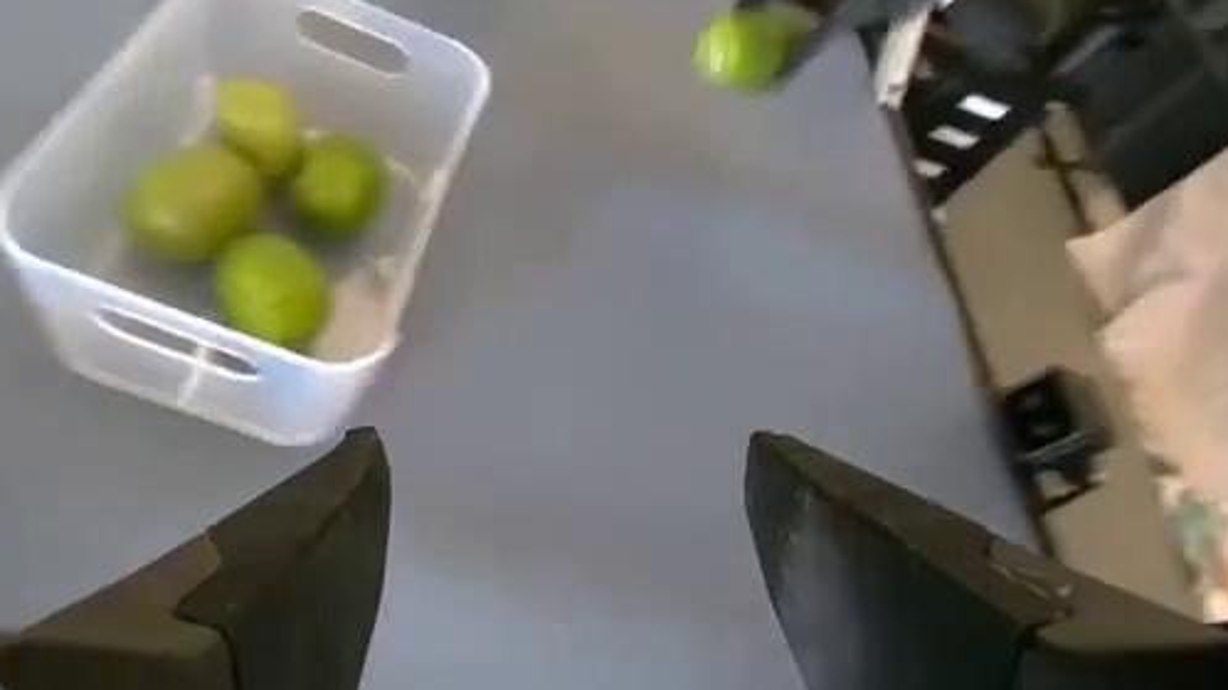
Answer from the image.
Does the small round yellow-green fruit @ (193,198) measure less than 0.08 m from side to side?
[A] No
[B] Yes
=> [B]
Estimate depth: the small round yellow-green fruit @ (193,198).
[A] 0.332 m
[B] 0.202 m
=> [A]
